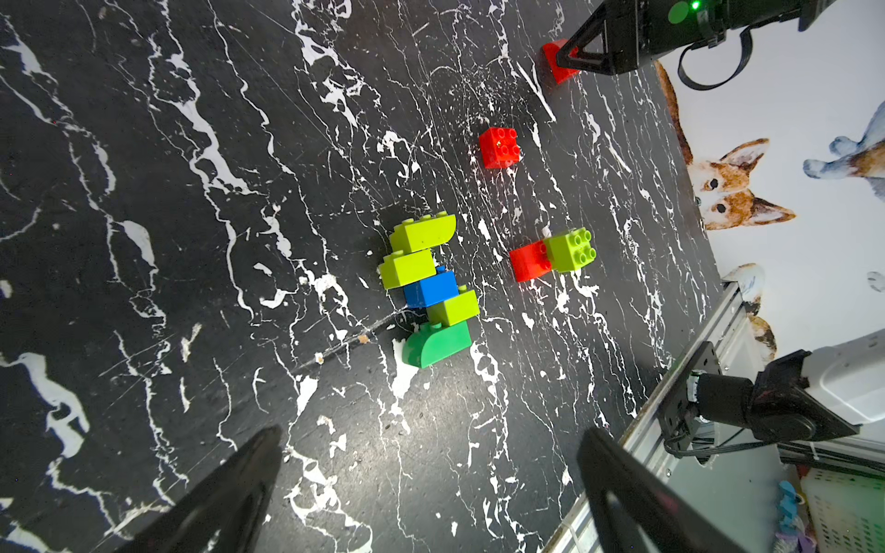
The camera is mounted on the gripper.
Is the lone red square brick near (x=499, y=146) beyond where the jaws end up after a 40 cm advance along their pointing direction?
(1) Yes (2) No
2
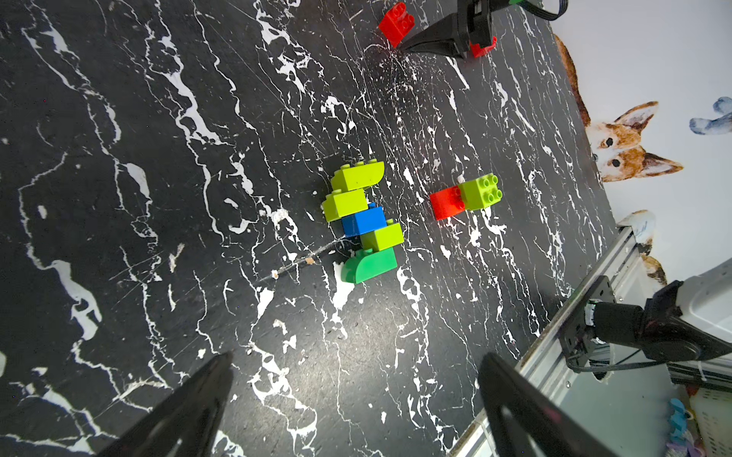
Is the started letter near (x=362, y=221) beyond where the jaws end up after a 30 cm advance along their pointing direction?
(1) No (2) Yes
1
